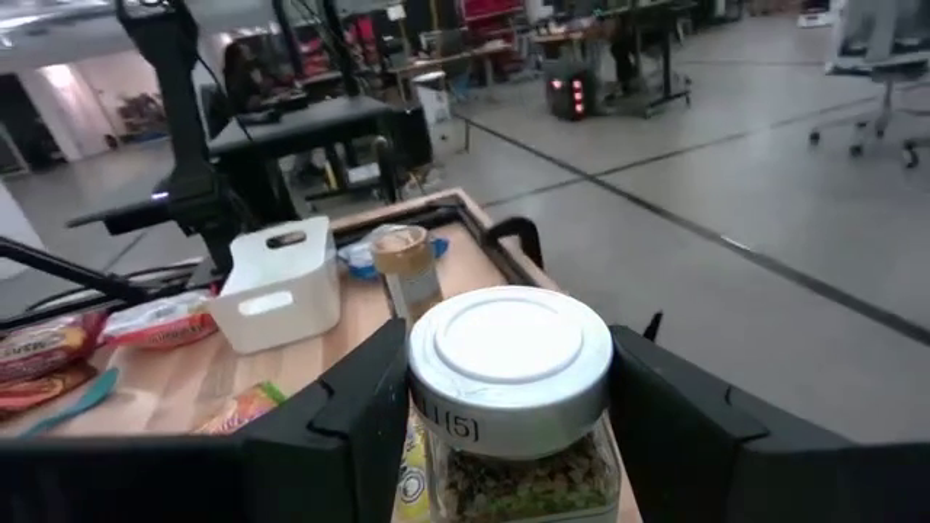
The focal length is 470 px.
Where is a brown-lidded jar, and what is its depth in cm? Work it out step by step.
Position in the image: (406, 270)
Edge pixels: (384, 282), (437, 261)
Apparent size = √((437 - 384)² + (282 - 261)²) = 57 px
Actual size ≈ 5.5 cm
Distance from the camera = focal length × actual size / apparent size = 470 × 5.5 / 57 = 45.4 cm
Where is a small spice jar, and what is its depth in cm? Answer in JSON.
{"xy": [507, 390], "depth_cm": 8.7}
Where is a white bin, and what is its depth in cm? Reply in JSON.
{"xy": [278, 284], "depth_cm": 50.7}
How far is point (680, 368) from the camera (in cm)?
8.0
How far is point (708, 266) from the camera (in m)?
2.055
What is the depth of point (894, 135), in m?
2.908
